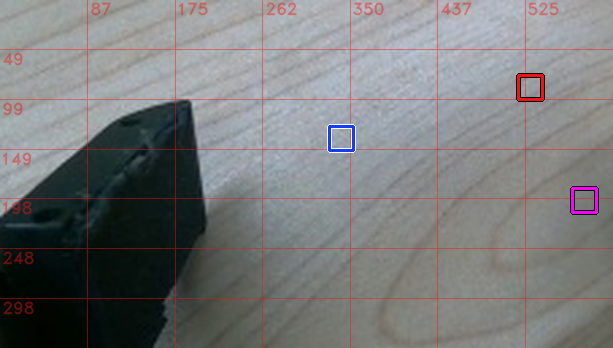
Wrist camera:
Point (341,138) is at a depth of 10.8 cm.
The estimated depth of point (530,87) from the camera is 10.7 cm.
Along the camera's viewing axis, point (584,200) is 9.8 cm out.
